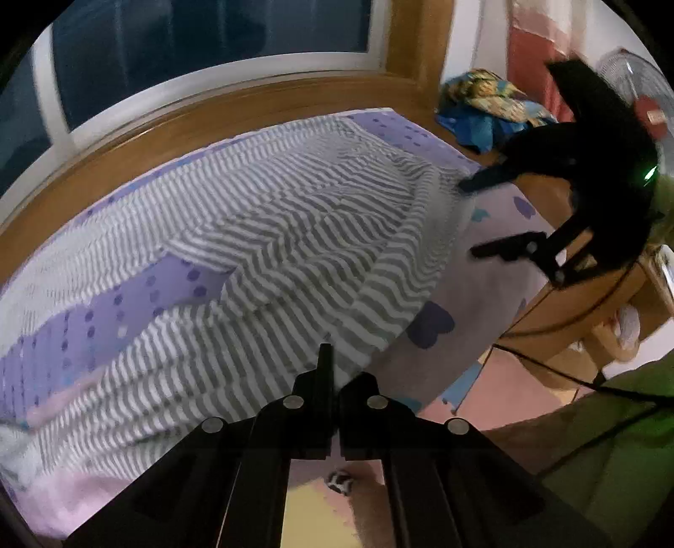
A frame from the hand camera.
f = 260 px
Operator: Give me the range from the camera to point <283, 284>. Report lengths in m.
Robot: approximately 0.211 meters
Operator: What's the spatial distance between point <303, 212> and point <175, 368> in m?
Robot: approximately 0.188 meters
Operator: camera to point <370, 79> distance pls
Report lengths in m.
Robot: approximately 0.421 meters
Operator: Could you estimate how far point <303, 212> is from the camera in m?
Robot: approximately 0.254 meters
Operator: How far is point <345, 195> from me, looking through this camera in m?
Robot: approximately 0.270 meters
